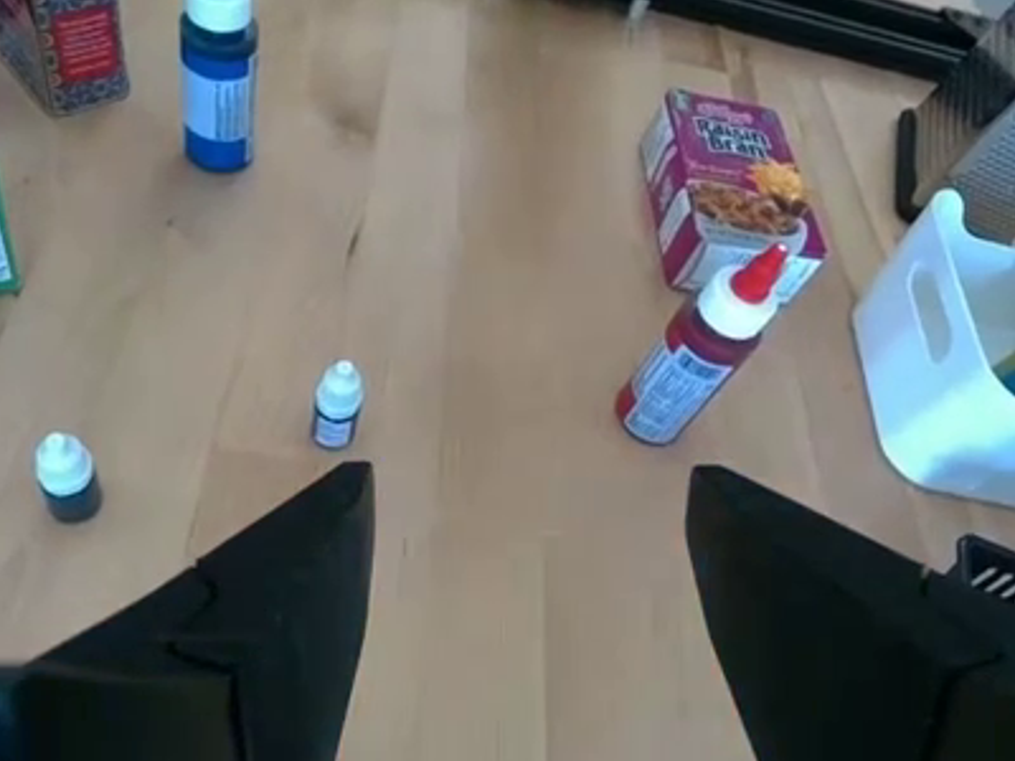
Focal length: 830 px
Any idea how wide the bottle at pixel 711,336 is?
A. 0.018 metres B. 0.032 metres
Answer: B.
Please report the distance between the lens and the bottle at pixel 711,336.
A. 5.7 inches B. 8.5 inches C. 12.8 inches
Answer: C.
